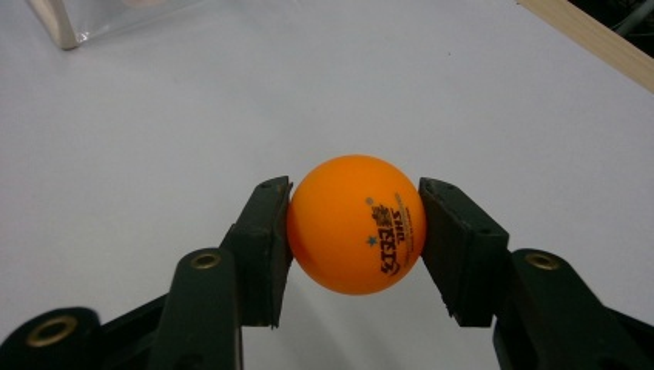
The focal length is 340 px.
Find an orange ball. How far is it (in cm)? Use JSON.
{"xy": [355, 221], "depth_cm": 7.3}
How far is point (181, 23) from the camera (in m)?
0.24
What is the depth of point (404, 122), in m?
0.22
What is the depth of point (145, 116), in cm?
20.1
